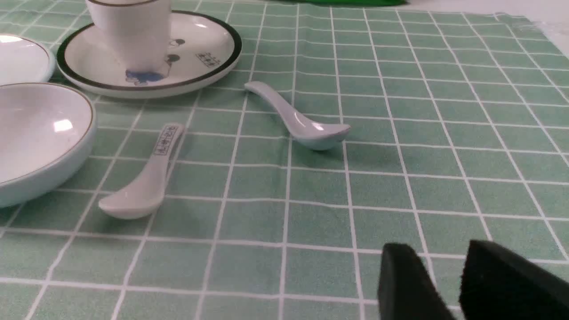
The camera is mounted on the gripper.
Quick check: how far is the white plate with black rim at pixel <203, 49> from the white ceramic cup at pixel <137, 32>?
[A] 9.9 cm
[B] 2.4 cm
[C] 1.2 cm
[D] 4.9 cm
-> A
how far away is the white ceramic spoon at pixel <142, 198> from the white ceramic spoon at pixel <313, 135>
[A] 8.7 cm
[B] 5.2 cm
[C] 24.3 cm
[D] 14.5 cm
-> D
